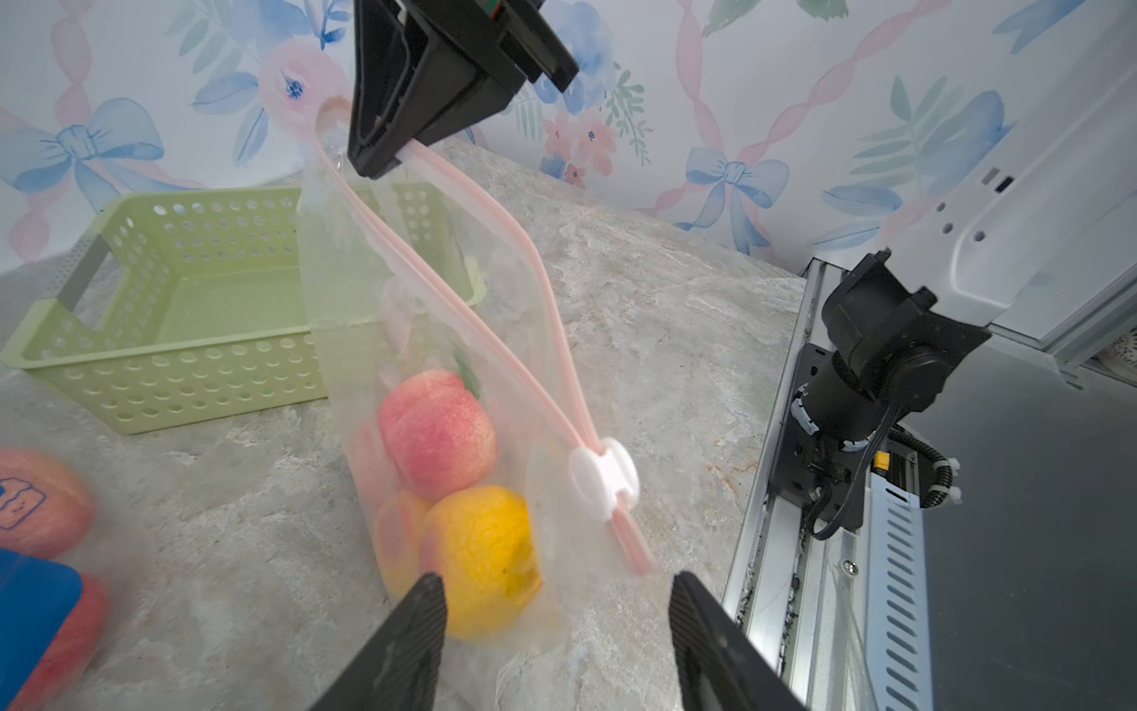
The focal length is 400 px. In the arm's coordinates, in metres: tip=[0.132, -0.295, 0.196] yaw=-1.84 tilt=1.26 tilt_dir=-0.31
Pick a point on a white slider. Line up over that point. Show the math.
White slider: at (604, 481)
Spot straight below the gripper: (528, 702)
Offset right in the image ≈ 0.010 m
Offset up in the image ≈ 0.021 m
Image right, in the arm's axes = (cos(yaw), sin(yaw)) = (cos(-1.84), sin(-1.84)) = (-0.266, -0.964)
Image up, in the arm's axes = (-sin(yaw), cos(yaw)) = (0.964, -0.266)
Move = offset right · image right + offset up · image up = 0.010 · (-0.266, -0.964) + 0.021 · (0.964, -0.266) = (0.018, -0.015) m
New position = tip + move = (0.132, -0.295) + (0.018, -0.015) = (0.150, -0.310) m
Length of the move = √(0.018² + (-0.015)²) = 0.023 m
Lined up before the move (within 0.02 m)? 0.023 ≥ 0.02, so no
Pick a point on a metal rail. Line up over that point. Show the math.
Metal rail: at (780, 541)
Spot straight below the gripper: (528, 702)
Offset right in the image ≈ 0.186 m
Offset up in the image ≈ 0.090 m
Image right, in the arm's axes = (cos(yaw), sin(yaw)) = (cos(-1.84), sin(-1.84)) = (-0.266, -0.964)
Image up, in the arm's axes = (-sin(yaw), cos(yaw)) = (0.964, -0.266)
Move = offset right · image right + offset up · image up = 0.186 · (-0.266, -0.964) + 0.090 · (0.964, -0.266) = (0.037, -0.203) m
New position = tip + move = (0.132, -0.295) + (0.037, -0.203) = (0.169, -0.498) m
Length of the move = √(0.037² + (-0.203)²) = 0.206 m
Lined up before the move (within 0.02 m)? 0.206 ≥ 0.02, so no
